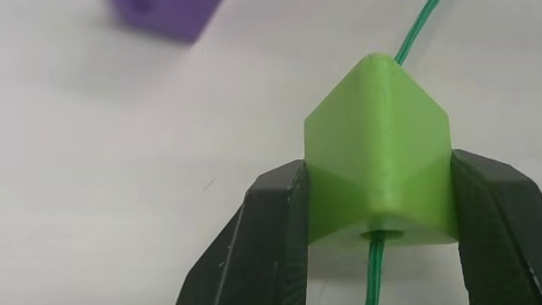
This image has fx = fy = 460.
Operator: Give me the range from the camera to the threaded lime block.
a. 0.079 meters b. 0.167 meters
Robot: a. 0.079 meters
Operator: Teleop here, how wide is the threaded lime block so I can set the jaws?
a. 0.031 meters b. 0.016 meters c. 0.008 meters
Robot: a. 0.031 meters
